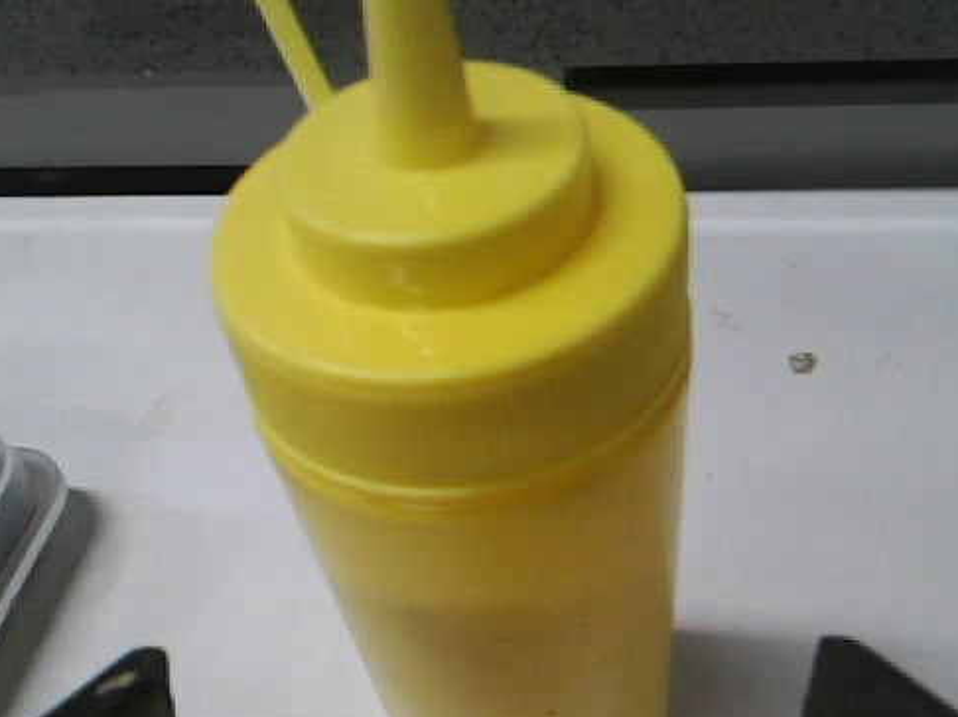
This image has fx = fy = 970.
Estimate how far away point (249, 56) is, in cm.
35.4
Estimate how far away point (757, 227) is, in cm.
36.6
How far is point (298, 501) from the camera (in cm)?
13.1
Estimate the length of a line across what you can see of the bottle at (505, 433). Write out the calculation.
Real size ≈ 5.5 cm
Edge pixels: (263, 433), (683, 433)
Apparent size = 683 - 263 = 420 px
